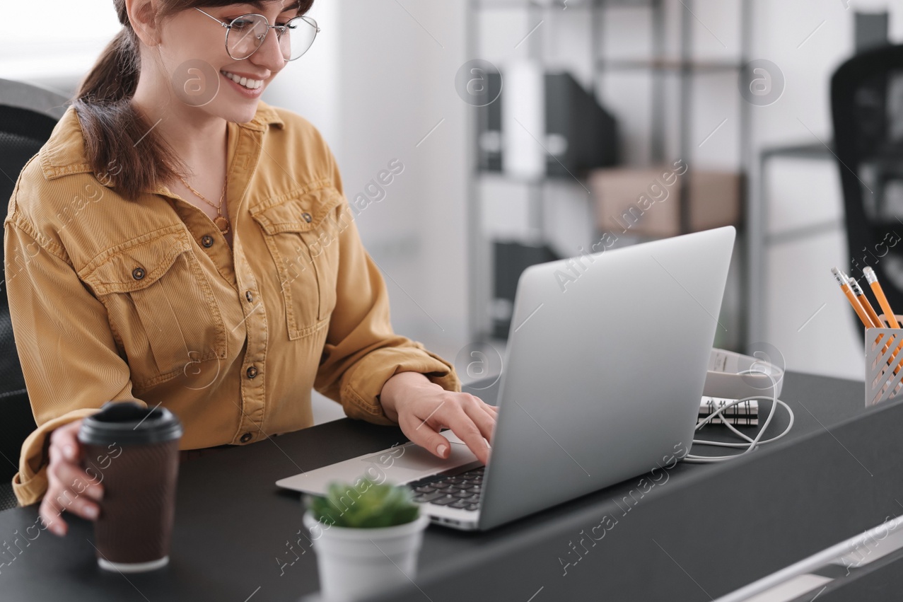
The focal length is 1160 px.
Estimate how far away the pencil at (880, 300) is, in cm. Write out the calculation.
Edges: (866, 266), (895, 328)
Physical size across the view ≈ 7.1 cm
Apparent size = √((895 - 866)² + (328 - 266)²) = 68 px
Depth = focal length × physical size / apparent size = 1160 × 7.1 / 68 = 121.1 cm
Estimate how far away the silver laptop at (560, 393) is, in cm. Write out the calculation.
Edges: (277, 483), (716, 327)
Physical size across the view ≈ 37.3 cm
Apparent size = √((716 - 277)² + (483 - 327)²) = 466 px
Depth = focal length × physical size / apparent size = 1160 × 37.3 / 466 = 92.8 cm
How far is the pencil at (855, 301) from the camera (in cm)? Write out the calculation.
Edges: (834, 266), (870, 328)
Physical size across the view ≈ 7.4 cm
Apparent size = √((870 - 834)² + (328 - 266)²) = 72 px
Depth = focal length × physical size / apparent size = 1160 × 7.4 / 72 = 119.2 cm
